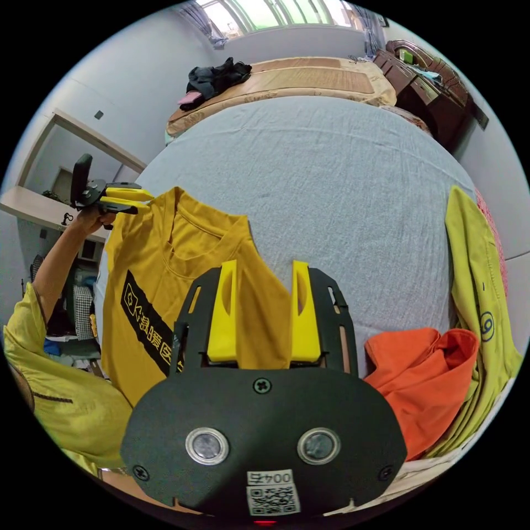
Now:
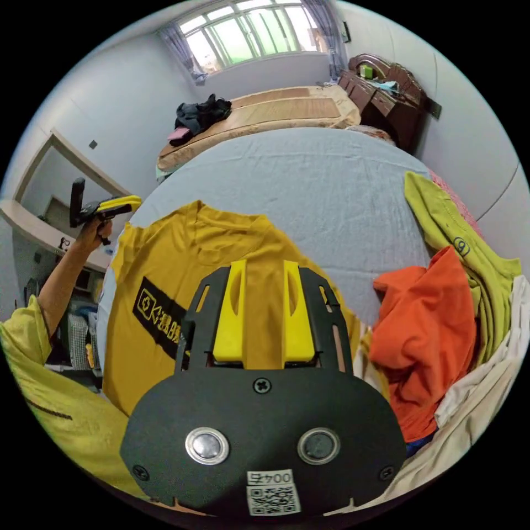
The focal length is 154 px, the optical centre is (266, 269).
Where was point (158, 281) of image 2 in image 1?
[138, 279]
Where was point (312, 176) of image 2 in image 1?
[324, 166]
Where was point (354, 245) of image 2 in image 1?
[359, 286]
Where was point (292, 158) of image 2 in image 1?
[302, 135]
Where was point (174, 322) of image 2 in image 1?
[151, 326]
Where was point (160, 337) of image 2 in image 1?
[141, 336]
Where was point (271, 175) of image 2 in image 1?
[269, 157]
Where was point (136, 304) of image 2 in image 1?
[123, 297]
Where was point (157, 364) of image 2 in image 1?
[140, 357]
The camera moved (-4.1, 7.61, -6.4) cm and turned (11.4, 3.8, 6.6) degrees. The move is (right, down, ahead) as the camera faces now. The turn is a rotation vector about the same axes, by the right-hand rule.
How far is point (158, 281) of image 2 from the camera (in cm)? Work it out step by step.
Match in image 1: (138, 279)
Lens distortion: too large to triangulate
Estimated depth ≈ 30.3 cm
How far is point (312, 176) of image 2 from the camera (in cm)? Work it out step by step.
Match in image 1: (324, 166)
Lens distortion: too large to triangulate
Estimated depth ≈ 28.3 cm
